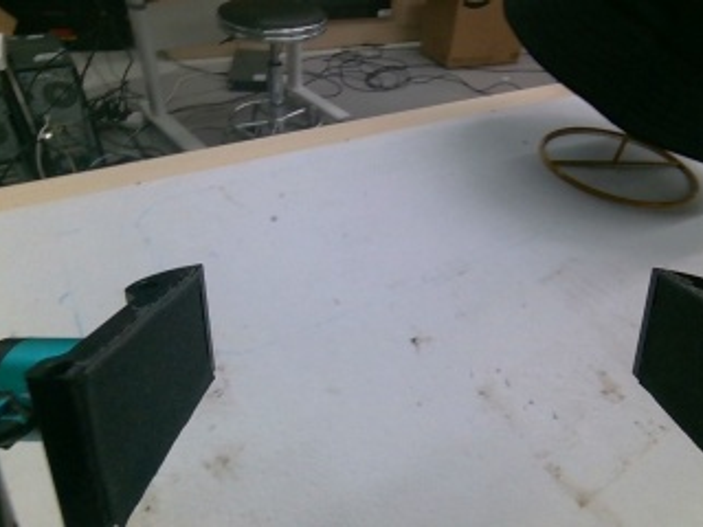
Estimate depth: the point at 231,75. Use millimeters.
Roughly 2142 millimeters from the viewpoint.
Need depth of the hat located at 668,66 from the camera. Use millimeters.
That's 339 millimeters.
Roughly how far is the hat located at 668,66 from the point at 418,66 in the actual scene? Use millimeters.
Estimated: 2371 millimeters.
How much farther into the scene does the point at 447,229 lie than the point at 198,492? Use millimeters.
It's 162 millimeters deeper.
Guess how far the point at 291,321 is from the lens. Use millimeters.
Somewhere near 300 millimeters.
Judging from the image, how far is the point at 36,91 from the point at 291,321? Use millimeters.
I'd say 1460 millimeters.
